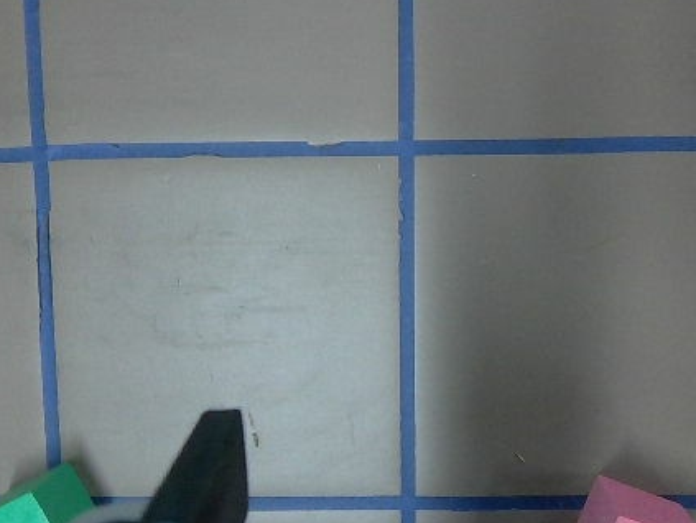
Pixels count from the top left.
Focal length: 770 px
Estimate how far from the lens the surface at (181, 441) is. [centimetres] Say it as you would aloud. Fifty-three centimetres.
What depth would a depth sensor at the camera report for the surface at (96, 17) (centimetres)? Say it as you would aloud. Fifty centimetres.
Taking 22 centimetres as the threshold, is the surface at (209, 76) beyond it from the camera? Yes.
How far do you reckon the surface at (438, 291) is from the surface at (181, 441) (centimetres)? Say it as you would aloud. Twenty centimetres.
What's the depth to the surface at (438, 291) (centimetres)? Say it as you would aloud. Fifty centimetres.
